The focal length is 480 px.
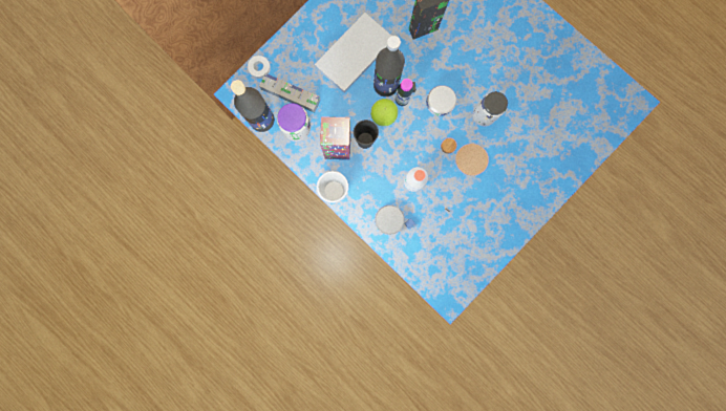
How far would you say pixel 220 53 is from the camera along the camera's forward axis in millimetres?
1664

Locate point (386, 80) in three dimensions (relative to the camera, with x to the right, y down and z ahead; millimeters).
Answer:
(62, -337, 1283)

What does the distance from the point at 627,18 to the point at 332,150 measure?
1.775 meters

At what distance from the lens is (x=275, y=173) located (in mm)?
2161

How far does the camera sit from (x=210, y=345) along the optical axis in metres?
2.092

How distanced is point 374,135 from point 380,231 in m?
0.276

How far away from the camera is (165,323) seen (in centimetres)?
209.7

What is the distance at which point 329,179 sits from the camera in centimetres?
137.2

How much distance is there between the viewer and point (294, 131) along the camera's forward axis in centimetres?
130.2

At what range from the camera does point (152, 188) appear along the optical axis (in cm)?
214.7

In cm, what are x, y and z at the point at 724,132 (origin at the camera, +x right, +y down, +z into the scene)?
(161.1, -32.7, 220.7)

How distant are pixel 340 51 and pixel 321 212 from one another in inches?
35.13

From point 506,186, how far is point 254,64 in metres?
0.828

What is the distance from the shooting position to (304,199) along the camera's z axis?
2.153 metres

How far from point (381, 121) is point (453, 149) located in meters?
0.227

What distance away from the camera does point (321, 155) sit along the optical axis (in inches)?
55.47

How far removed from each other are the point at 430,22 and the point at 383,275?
3.720 ft

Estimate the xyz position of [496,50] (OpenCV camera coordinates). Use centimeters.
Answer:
(39.9, -46.4, 144.4)
